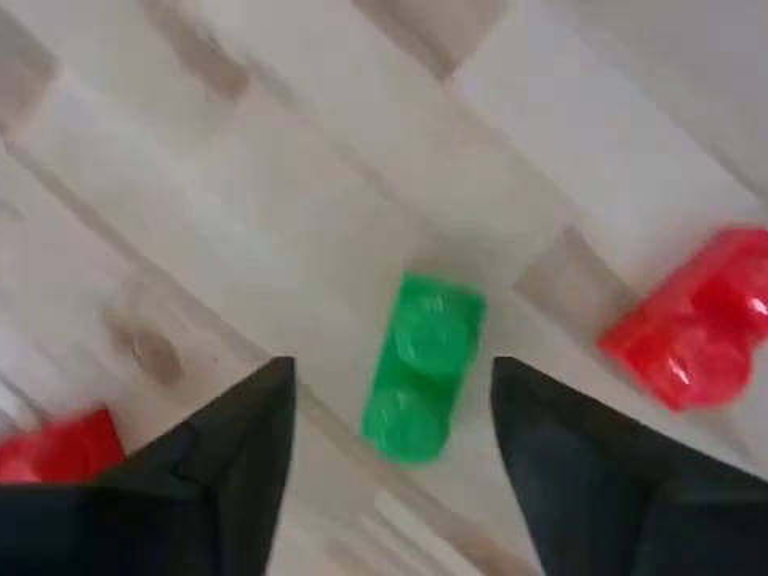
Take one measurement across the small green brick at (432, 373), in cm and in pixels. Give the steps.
Physical size ≈ 2.9 cm
Opposite edges: (378, 358), (463, 383)
Apparent size = √((463 − 378)² + (383 − 358)²) = 89 px
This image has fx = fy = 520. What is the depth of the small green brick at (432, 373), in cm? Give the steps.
Depth = focal length × physical size / apparent size = 520 × 2.9 / 89 = 16.9 cm
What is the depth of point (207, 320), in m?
0.21
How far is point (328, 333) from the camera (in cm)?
20.5
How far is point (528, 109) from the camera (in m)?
0.19
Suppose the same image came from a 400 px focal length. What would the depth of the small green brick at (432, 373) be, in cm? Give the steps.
Depth = focal length × physical size / apparent size = 400 × 2.9 / 89 = 13.0 cm
